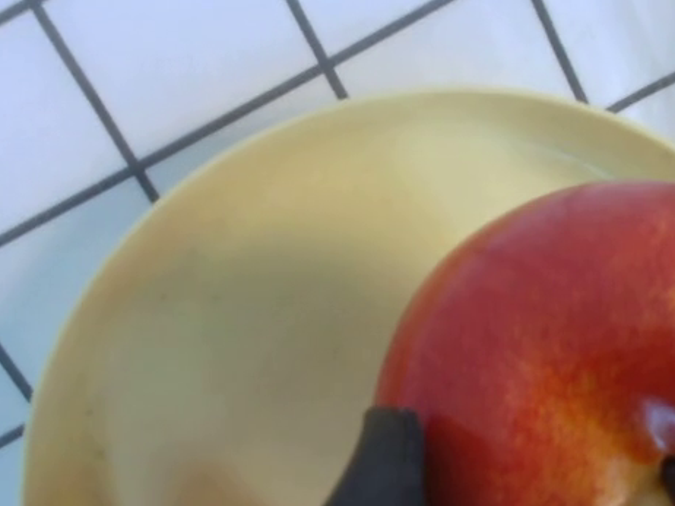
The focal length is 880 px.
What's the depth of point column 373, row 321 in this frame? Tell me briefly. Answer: It's roughly 22.3 cm from the lens.
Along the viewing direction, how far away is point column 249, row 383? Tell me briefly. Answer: I'd estimate 22.5 cm.
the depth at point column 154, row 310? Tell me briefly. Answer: The camera is 22.1 cm from point column 154, row 310.
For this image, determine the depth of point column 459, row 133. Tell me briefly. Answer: 21.3 cm from the camera.
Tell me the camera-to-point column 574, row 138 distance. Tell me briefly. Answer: Maybe 21.3 cm.
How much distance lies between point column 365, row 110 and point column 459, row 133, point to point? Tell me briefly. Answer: About 2.3 cm.
